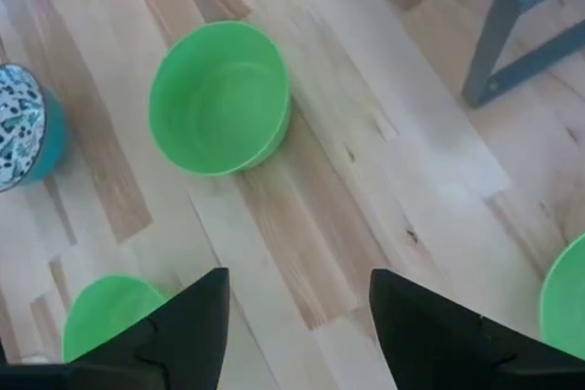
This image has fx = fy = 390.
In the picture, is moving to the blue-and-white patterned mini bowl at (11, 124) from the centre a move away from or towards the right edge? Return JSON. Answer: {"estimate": "away from"}
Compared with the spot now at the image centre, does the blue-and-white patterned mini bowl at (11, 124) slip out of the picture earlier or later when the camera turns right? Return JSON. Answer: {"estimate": "earlier"}
